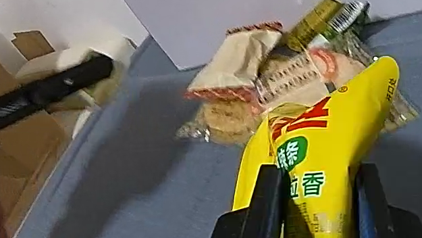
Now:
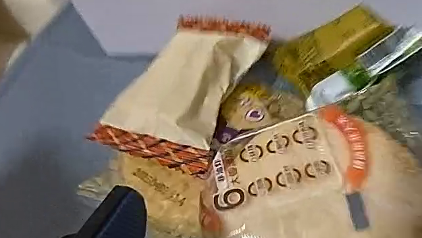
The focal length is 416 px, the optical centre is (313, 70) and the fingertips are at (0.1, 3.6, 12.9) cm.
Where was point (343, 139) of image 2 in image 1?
[322, 60]
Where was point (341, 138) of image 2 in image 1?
[321, 60]
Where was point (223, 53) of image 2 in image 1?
[255, 40]
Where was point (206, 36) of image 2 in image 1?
[244, 33]
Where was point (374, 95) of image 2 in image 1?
[341, 42]
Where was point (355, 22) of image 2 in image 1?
[324, 5]
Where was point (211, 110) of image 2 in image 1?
[253, 69]
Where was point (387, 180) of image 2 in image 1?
[347, 73]
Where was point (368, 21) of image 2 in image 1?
[331, 3]
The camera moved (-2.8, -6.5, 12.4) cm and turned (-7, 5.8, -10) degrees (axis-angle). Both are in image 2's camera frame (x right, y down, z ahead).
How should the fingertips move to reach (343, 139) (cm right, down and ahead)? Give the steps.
Same point in image 1: (322, 60)
Lens distortion: small
Without the rotation = (322, 60) rotated by (7, -5.8, 10) degrees = (286, 7)
Parallax in y = 7 - 139 = -132 px
Pixels from centre = 7 - 70 = -63 px
Depth = (focal length × move down - pixels from centre × move ahead) / parallax = (416 × (-6.5) - (-63) × 12.4) / (-132) = (-2704 - (-781.2)) / (-132) = -1922.8 / (-132) = 14.6 cm
Right of the camera = (x - centre x) × depth / focal length = (343 - 313) × 14.6 / 416 = 1.1 cm
Down from the camera = (y - centre y) × depth / focal length = (139 - 70) × 14.6 / 416 = 2.4 cm
From the fingertips = (right, down, depth) - fingertips = (1.1, 2.4, 14.6) - (0.1, 3.6, 12.9) = (1.0, -1.2, 1.7) cm
Between the fingers? no
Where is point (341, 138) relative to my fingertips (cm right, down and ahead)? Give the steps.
Same point in image 1: (321, 60)
Lens distortion: small
Without the rotation = (321, 60) rotated by (7, -5.8, 10) degrees = (285, 7)
Parallax in y = 7 - 138 = -131 px
Pixels from centre = 7 - 70 = -63 px
Depth = (focal length × move down - pixels from centre × move ahead) / parallax = (416 × (-6.5) - (-63) × 12.4) / (-131) = (-2704 - (-781.2)) / (-131) = -1922.8 / (-131) = 14.7 cm
Right of the camera = (x - centre x) × depth / focal length = (341 - 313) × 14.7 / 416 = 1.0 cm
Down from the camera = (y - centre y) × depth / focal length = (138 - 70) × 14.7 / 416 = 2.4 cm
From the fingertips = (right, down, depth) - fingertips = (1.0, 2.4, 14.7) - (0.1, 3.6, 12.9) = (0.9, -1.2, 1.8) cm
Between the fingers? no
